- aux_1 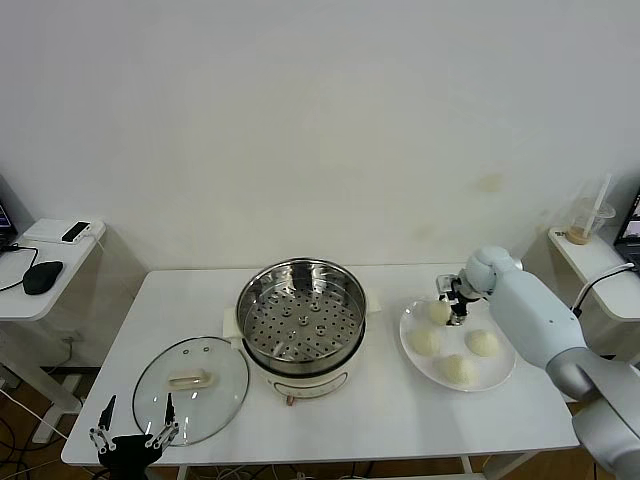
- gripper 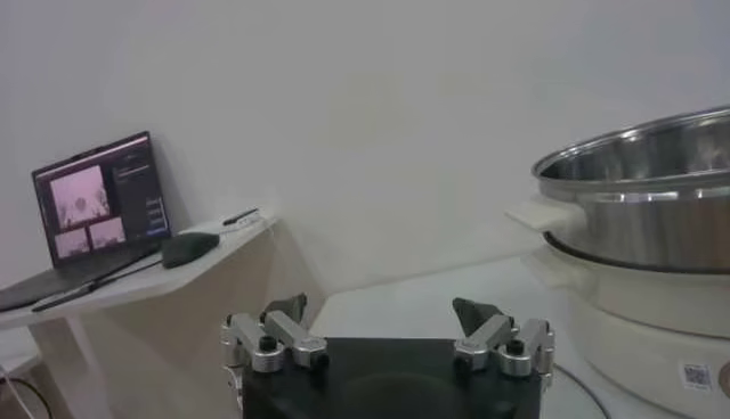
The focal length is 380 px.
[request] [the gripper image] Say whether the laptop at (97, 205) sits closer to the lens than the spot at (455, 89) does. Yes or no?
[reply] No
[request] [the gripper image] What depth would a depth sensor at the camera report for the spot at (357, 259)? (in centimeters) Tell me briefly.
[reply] About 80.1 centimetres from the camera.
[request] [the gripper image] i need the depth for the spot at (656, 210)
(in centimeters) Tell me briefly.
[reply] About 27.5 centimetres from the camera.
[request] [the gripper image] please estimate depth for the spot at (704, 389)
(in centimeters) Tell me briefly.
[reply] 29.7 centimetres or so.
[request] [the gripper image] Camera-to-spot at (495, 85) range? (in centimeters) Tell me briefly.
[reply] 67.4 centimetres or so.
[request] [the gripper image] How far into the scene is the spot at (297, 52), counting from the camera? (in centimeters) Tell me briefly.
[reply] 73.7 centimetres or so.
